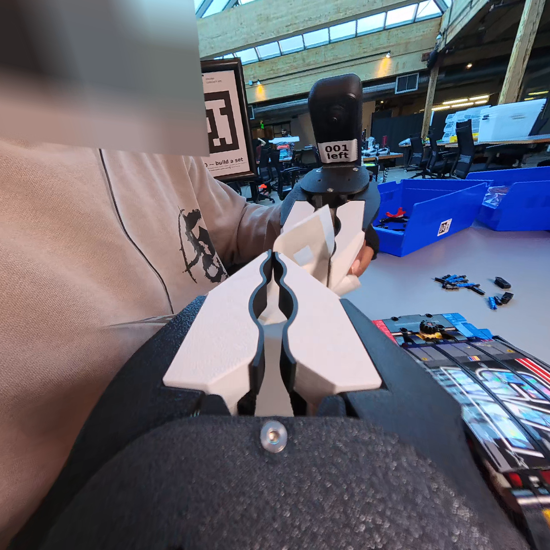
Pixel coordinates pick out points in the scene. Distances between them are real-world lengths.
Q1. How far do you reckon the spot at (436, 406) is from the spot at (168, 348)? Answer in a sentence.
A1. distance from the spot at (436, 406) to the spot at (168, 348) is roughly 7.7 cm

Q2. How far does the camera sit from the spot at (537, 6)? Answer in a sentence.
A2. The camera sees the spot at (537, 6) at a depth of 332.8 cm.

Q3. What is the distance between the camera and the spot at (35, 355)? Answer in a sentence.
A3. Along the camera's viewing axis, the spot at (35, 355) is 15.7 cm out.

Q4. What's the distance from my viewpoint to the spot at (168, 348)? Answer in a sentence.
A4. Looking through the camera, the spot at (168, 348) is about 7.3 cm away.

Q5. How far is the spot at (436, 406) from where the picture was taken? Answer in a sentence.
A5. From where the picture was taken, the spot at (436, 406) is about 5.9 cm away.

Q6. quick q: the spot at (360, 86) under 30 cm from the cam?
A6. Yes.

